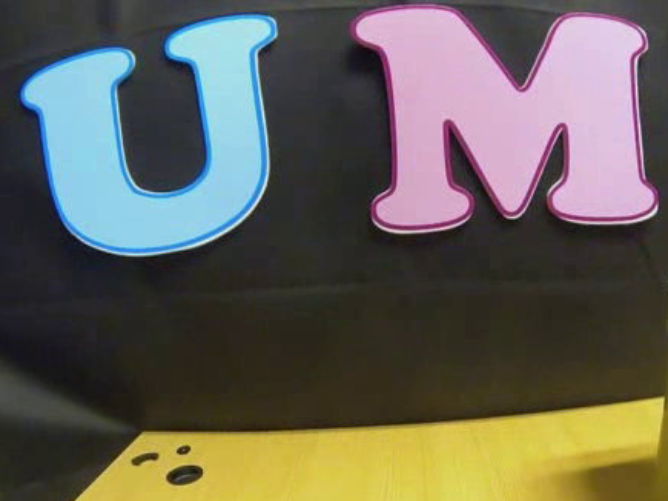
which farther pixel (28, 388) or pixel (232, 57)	pixel (28, 388)
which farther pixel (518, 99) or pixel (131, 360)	pixel (131, 360)
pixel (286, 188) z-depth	56.6 centimetres
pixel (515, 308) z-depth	58.3 centimetres
